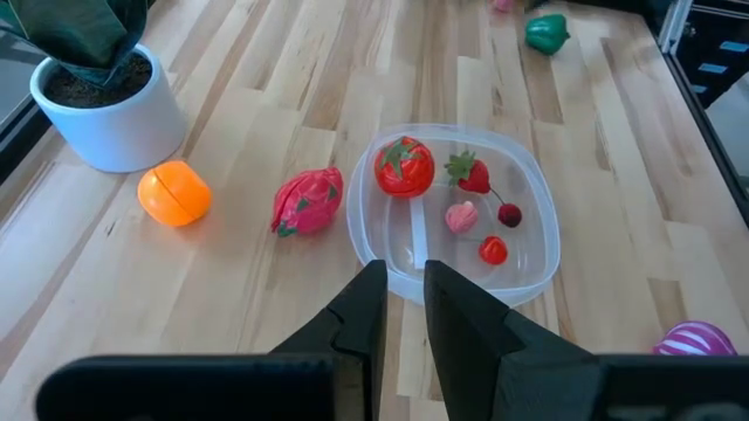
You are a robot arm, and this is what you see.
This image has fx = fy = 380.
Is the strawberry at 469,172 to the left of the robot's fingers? no
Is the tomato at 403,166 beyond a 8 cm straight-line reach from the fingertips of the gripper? yes
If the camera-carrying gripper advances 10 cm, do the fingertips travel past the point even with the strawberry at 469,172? no
